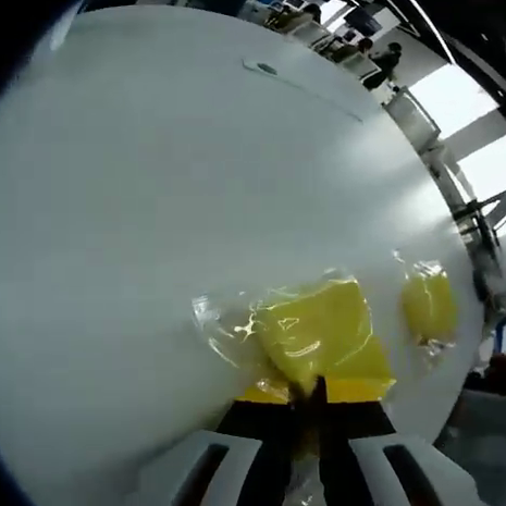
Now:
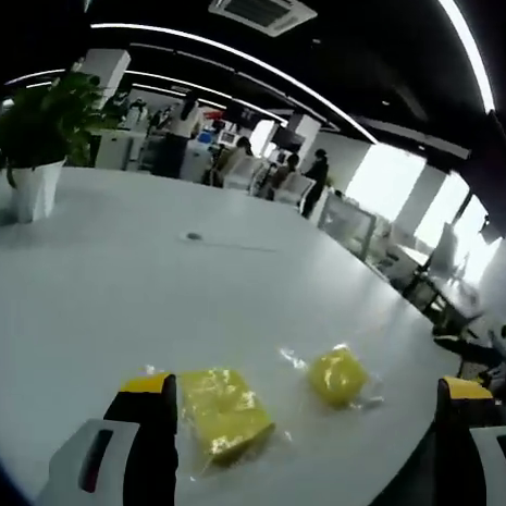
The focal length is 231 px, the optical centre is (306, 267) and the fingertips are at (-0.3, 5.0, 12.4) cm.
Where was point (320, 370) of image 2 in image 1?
[419, 289]
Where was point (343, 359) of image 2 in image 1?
[441, 285]
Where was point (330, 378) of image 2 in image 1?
[431, 303]
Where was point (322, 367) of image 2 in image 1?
[422, 286]
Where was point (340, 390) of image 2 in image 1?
[437, 321]
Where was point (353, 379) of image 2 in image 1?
[446, 312]
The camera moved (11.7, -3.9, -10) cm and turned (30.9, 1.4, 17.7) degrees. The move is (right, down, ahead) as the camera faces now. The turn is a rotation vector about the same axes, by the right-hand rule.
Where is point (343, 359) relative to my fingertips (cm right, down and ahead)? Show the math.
Match in image 1: (441, 285)
Lens distortion: too large to triangulate
Depth ≈ 29.6 cm
Right of the camera ≈ 5.1 cm
Down from the camera ≈ 12.6 cm
Offset = (right, down, depth) − fingertips = (5.1, 12.6, 29.6) − (-0.3, 5.0, 12.4) = (5.4, 7.6, 17.2) cm
Between the fingers? no
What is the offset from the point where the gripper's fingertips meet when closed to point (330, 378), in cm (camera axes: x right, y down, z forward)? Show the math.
Match in image 1: (431, 303)
Lens distortion: too large to triangulate
Depth ≈ 26.8 cm
Right of the camera ≈ 3.0 cm
Down from the camera ≈ 14.0 cm
Offset = (right, down, depth) − fingertips = (3.0, 14.0, 26.8) − (-0.3, 5.0, 12.4) = (3.3, 9.0, 14.4) cm
Between the fingers? no
